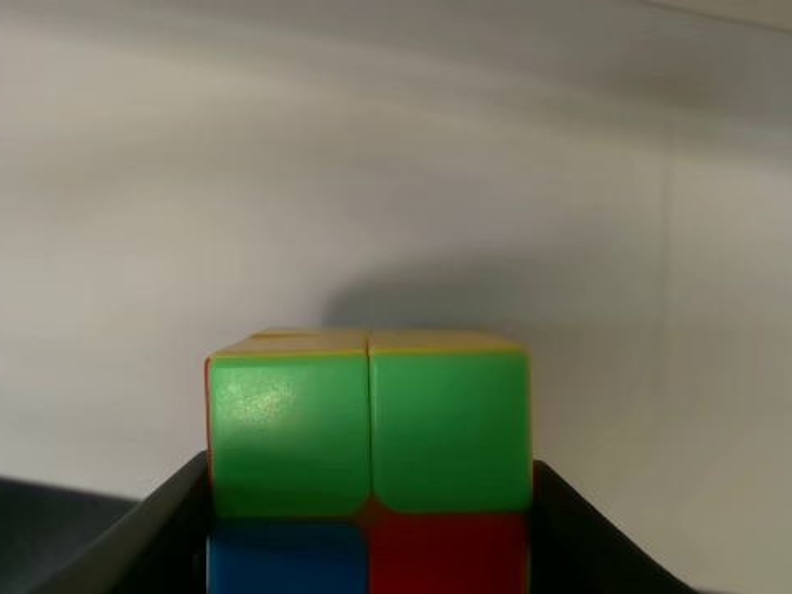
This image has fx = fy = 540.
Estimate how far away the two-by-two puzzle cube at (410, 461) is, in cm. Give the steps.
True size ≈ 5.0 cm
Opposite edges: (210, 461), (530, 461)
Size in pixels = 530 - 210 = 320 px
Distance = focal length · true size / size in pixels = 540 · 5.0 / 320 = 8.4 cm
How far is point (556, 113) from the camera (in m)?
0.203
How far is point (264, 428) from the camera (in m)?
0.084
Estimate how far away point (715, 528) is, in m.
0.171
